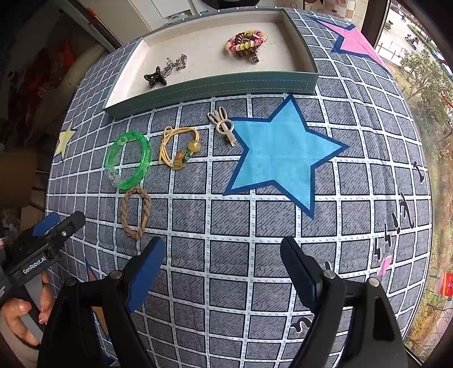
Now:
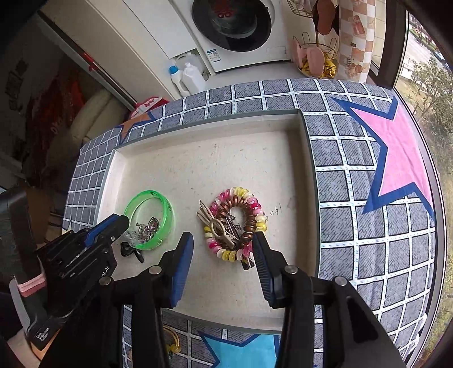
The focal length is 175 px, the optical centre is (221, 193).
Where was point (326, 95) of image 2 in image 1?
[300, 14]
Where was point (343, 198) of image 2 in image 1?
[315, 45]
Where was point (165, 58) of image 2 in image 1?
[160, 17]
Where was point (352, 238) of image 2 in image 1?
[327, 59]
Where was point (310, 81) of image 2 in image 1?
[290, 8]
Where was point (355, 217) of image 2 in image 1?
[326, 52]
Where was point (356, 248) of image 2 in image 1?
[332, 63]
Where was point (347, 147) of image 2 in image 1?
[315, 31]
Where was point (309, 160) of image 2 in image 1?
[290, 22]
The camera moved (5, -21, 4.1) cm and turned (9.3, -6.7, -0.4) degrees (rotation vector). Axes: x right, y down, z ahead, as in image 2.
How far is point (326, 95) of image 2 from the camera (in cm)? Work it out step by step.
Match in image 1: (300, 14)
Lens distortion: too large to triangulate
Estimated depth ≈ 17.9 cm
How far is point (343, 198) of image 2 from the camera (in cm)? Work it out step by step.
Match in image 1: (315, 45)
Lens distortion: too large to triangulate
Estimated depth ≈ 14.4 cm
